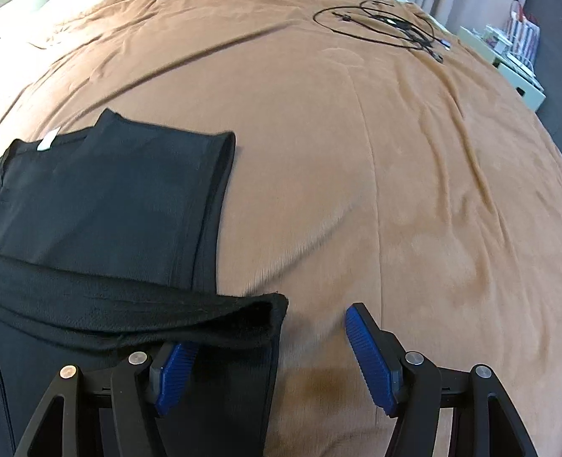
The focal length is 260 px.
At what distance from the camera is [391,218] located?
0.151 m

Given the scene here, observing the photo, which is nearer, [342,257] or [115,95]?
[342,257]

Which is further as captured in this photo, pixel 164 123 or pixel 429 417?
pixel 164 123

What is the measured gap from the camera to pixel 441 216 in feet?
0.500

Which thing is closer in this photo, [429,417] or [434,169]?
[429,417]

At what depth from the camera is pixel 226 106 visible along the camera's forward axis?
19.2 centimetres

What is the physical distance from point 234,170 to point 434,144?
156 mm

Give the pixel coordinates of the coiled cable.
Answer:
[389, 26]

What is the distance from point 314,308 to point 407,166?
4.70 inches

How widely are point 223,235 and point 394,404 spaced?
0.118 m

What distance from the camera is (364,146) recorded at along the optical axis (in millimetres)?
175

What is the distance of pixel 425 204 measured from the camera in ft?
0.513

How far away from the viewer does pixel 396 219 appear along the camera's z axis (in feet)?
0.495

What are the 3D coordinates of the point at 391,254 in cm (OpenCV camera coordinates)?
(6.3, 1.4, 14.1)

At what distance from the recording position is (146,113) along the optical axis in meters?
0.193

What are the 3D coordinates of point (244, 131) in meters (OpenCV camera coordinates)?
(-0.026, -0.070, 0.180)

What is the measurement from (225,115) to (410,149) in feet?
0.468

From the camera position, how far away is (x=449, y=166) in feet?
0.559
